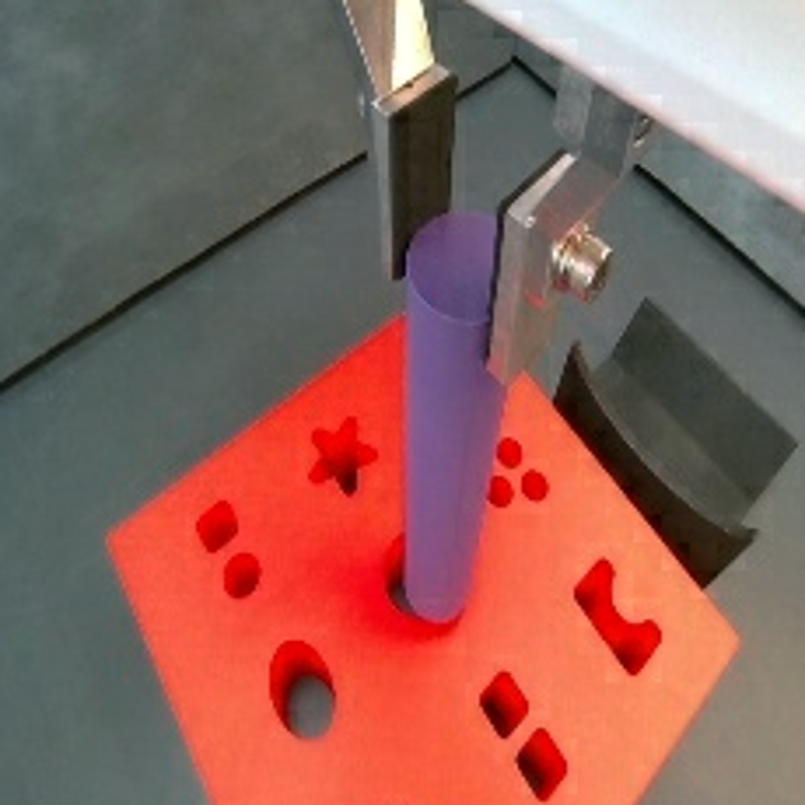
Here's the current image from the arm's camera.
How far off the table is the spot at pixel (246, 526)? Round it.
roughly 5 centimetres
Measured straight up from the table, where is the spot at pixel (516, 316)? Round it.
roughly 21 centimetres
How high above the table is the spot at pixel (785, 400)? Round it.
roughly 0 centimetres
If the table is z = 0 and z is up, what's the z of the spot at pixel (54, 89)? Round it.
roughly 9 centimetres
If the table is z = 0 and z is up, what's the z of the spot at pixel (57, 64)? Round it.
roughly 10 centimetres
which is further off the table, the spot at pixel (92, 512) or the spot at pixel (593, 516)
the spot at pixel (593, 516)
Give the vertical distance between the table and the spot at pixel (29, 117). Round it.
roughly 9 centimetres
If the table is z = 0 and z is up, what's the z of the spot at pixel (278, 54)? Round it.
roughly 7 centimetres
